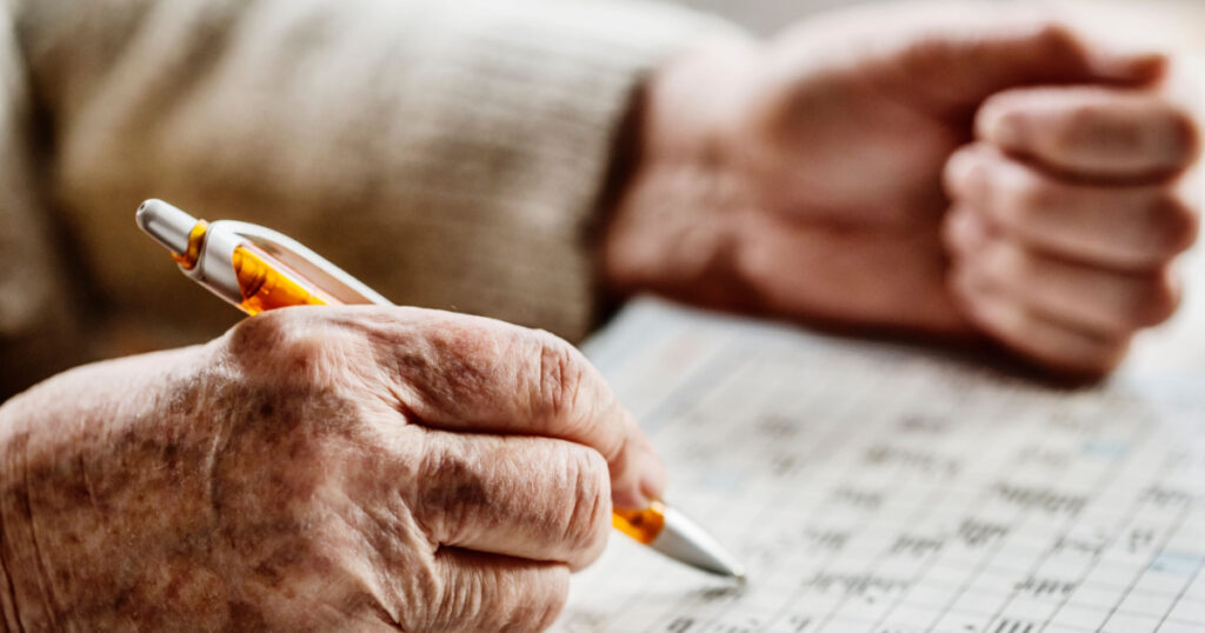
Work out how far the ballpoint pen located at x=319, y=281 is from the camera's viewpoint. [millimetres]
334
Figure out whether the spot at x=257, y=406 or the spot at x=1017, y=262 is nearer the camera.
spot at x=257, y=406
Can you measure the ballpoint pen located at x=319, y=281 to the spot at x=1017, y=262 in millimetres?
224
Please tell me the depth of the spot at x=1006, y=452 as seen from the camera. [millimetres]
427
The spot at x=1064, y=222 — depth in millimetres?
463
